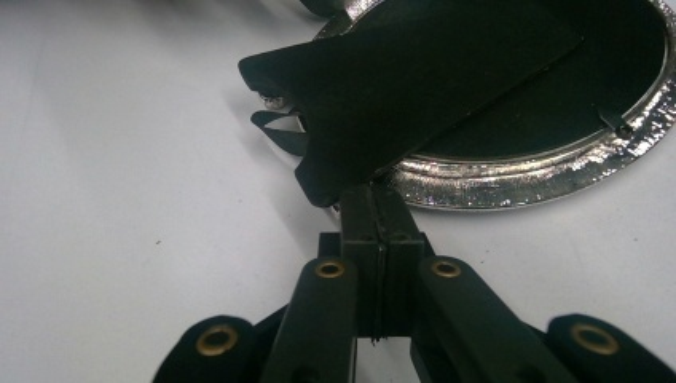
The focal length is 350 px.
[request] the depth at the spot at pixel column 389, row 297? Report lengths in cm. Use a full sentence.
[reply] The spot at pixel column 389, row 297 appears at a camera distance of 7.0 cm.
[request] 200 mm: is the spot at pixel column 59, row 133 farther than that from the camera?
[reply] No.
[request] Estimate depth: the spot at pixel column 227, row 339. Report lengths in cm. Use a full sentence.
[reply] The estimated depth of the spot at pixel column 227, row 339 from the camera is 5.1 cm.
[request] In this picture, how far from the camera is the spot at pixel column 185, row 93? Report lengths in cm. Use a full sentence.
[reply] The distance from the camera to the spot at pixel column 185, row 93 is 14.1 cm.
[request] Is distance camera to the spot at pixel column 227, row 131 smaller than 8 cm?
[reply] No.
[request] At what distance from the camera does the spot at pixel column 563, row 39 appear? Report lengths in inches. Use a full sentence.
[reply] The range from the camera to the spot at pixel column 563, row 39 is 5.3 in.
